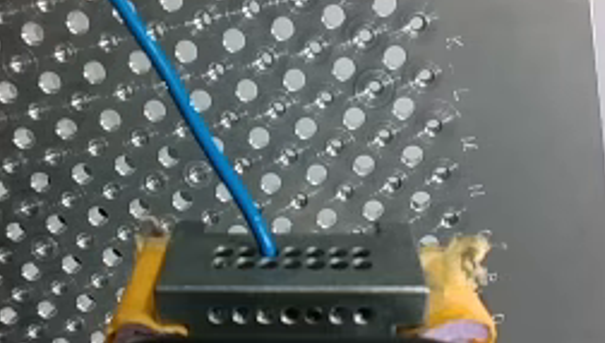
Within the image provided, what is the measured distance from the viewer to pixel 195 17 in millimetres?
288

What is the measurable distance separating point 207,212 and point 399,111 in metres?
0.093

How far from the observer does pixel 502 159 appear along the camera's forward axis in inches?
11.50

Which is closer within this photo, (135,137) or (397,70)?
(397,70)

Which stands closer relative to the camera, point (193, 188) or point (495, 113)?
point (495, 113)

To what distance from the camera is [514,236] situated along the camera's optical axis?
301 mm

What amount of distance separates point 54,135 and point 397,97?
0.147 meters

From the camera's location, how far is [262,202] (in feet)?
1.012

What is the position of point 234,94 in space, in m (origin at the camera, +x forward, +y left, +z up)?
(0.296, 0.028, 0.031)

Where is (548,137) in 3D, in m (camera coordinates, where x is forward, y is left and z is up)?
(0.287, -0.097, 0.013)

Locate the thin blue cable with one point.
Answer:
(178, 80)

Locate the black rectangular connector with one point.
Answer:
(286,274)

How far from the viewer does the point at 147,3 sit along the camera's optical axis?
28.9cm

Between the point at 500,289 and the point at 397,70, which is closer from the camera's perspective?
the point at 397,70

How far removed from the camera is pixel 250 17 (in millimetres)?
286

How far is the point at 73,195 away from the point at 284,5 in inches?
4.98

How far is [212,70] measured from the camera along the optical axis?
0.295 metres

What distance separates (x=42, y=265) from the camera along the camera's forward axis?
329mm

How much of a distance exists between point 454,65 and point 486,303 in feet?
0.343
